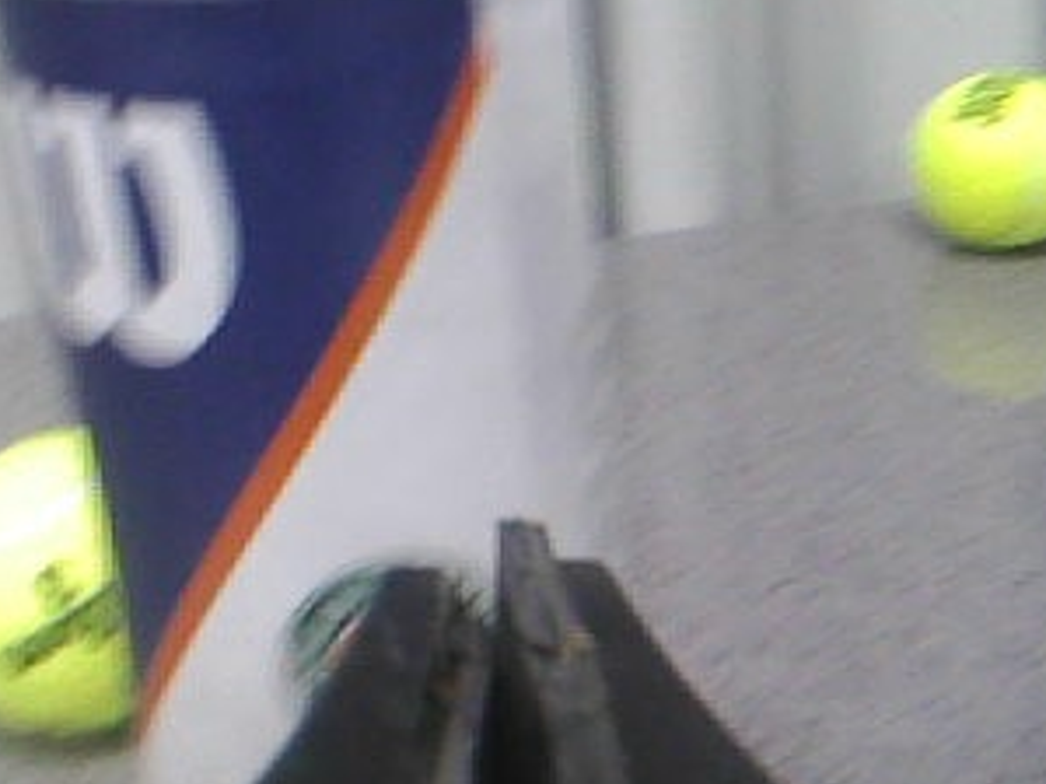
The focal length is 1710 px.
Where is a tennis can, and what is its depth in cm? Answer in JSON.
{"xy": [299, 50], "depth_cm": 18.0}
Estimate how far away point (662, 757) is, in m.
0.090
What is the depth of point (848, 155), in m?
0.734
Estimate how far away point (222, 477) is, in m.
0.201
